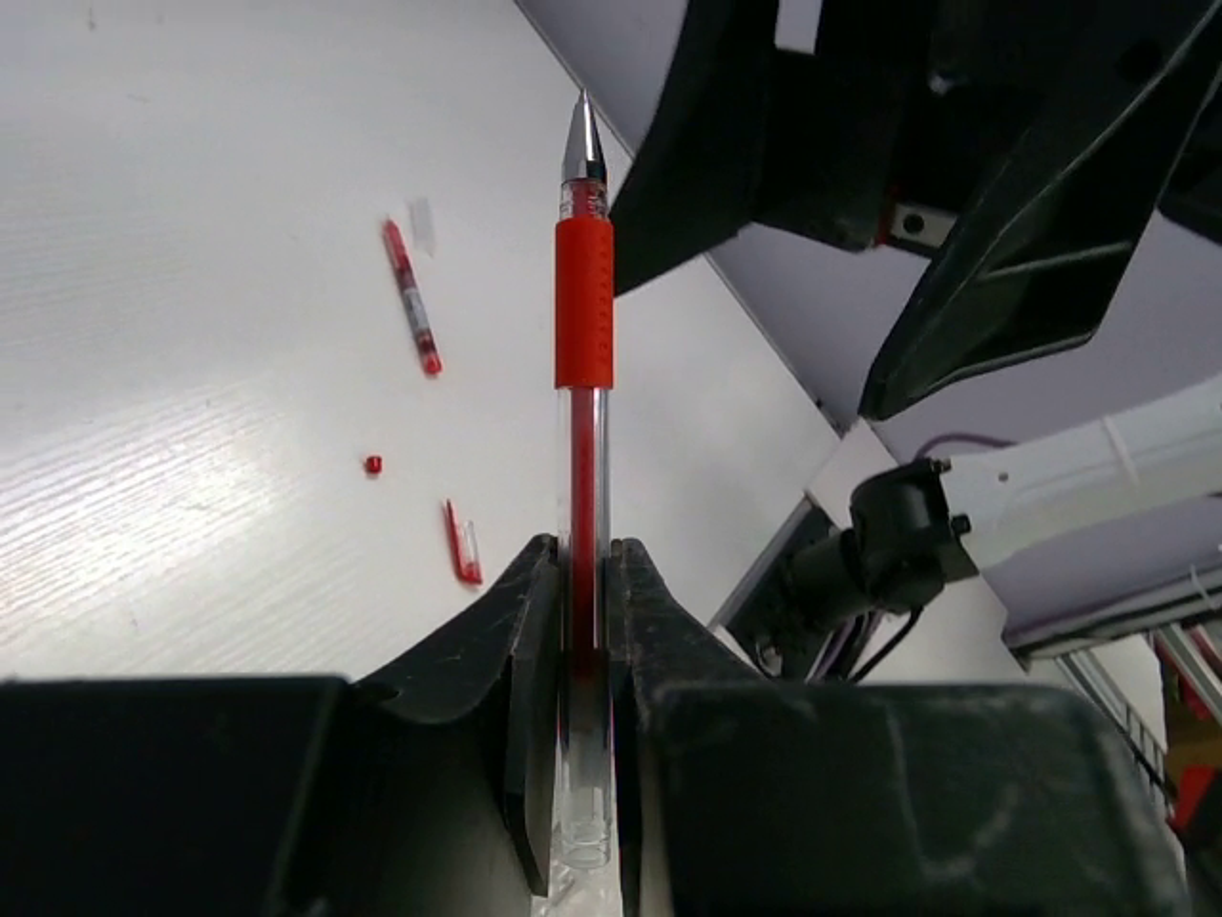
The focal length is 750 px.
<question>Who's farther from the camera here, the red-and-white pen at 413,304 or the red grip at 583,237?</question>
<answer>My answer is the red-and-white pen.</answer>
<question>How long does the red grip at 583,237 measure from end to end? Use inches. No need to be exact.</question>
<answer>around 1 in</answer>
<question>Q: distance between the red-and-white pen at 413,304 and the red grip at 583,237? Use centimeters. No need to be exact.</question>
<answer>roughly 37 cm</answer>
